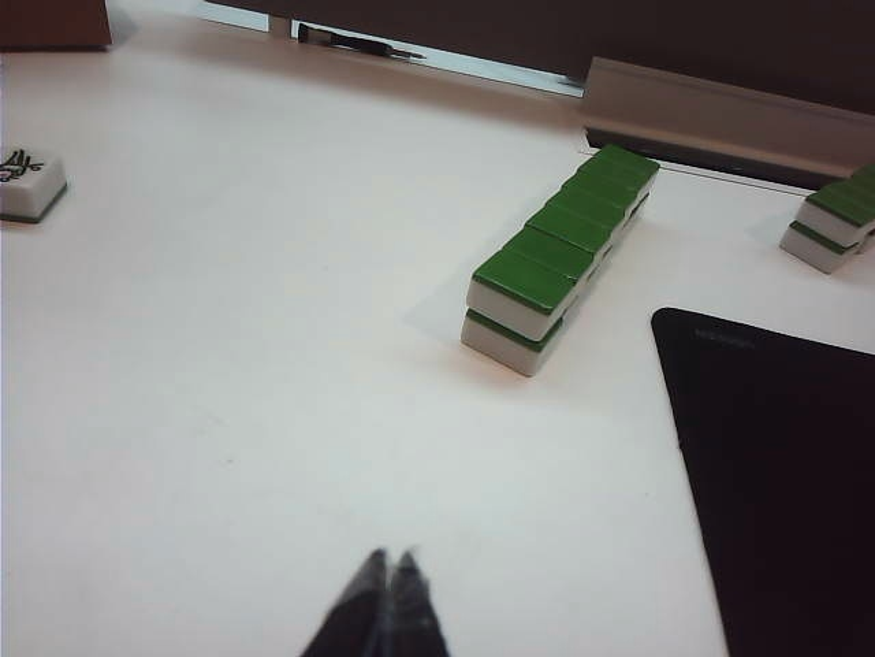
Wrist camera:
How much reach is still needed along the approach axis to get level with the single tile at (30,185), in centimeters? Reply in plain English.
In the gripper's forward direction, the gap from the tips to the single tile at (30,185) measures 25.6 cm.

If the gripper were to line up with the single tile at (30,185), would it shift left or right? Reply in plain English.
The single tile at (30,185) lies to the gripper's left.

